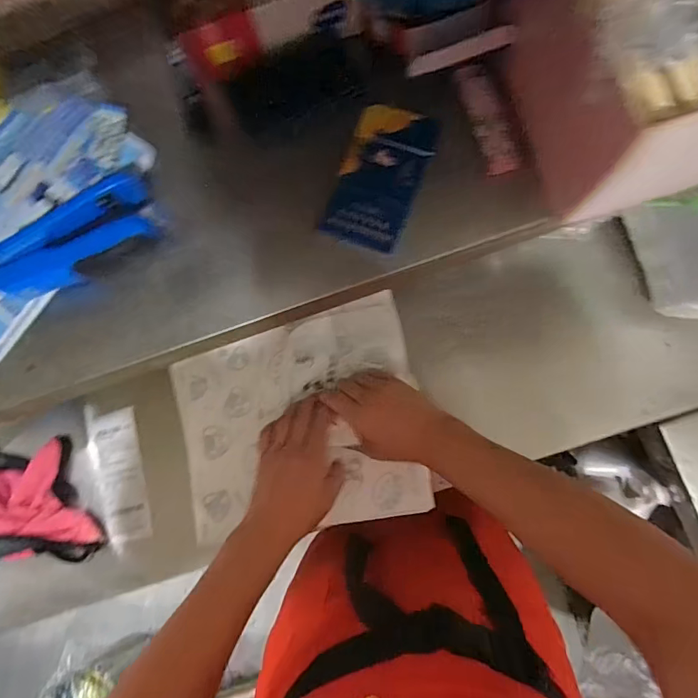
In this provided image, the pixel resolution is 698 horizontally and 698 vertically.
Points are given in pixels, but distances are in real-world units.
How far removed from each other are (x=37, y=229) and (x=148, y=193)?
77mm

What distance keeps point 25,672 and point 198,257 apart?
5.267 feet

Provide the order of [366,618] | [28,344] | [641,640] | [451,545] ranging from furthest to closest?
[451,545] > [366,618] > [28,344] > [641,640]

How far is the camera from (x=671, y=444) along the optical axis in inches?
21.69

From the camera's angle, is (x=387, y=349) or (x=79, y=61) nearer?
(x=79, y=61)

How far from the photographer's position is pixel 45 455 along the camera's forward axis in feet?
1.99

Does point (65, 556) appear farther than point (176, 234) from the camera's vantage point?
Yes

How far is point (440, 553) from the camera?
1.758ft

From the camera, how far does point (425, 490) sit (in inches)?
20.73

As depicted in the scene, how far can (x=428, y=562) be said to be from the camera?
51.6 centimetres

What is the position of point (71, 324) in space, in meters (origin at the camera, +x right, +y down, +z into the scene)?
(-0.203, -0.018, 0.332)

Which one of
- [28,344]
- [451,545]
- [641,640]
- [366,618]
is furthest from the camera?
[451,545]

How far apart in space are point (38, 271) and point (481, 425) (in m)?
0.81

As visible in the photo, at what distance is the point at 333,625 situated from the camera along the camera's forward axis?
42.6 centimetres

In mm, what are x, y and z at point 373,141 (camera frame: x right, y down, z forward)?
(16, -141, 310)

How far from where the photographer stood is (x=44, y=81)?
346 millimetres

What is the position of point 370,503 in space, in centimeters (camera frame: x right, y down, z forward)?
(2.5, 17.9, 52.6)

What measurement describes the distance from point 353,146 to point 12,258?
0.809 ft

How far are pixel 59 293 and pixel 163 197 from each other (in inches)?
4.07

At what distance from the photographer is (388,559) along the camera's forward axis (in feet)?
1.75

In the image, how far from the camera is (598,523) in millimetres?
326

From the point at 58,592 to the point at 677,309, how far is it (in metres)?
0.83

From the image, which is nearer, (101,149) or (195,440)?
(101,149)
